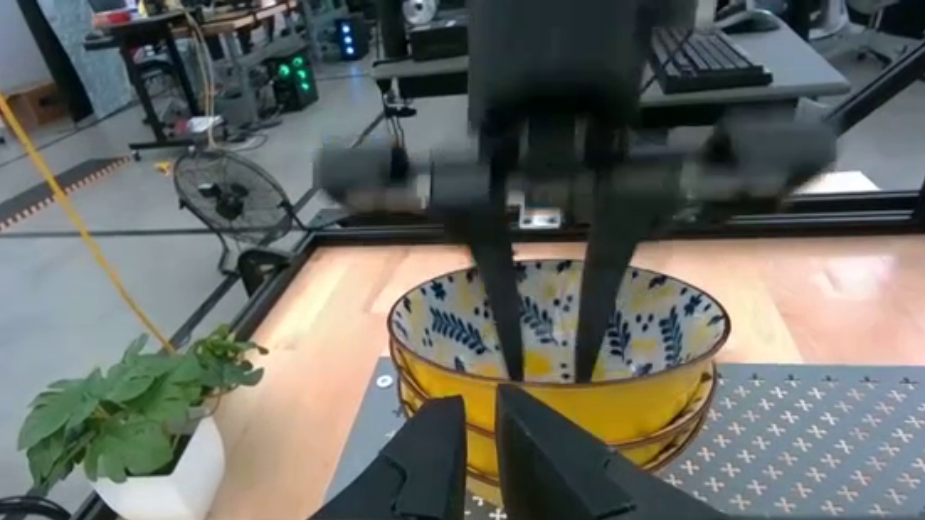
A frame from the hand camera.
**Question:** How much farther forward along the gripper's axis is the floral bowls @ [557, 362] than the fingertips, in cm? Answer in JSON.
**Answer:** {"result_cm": 12.9}

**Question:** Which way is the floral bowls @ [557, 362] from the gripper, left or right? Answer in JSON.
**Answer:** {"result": "right"}

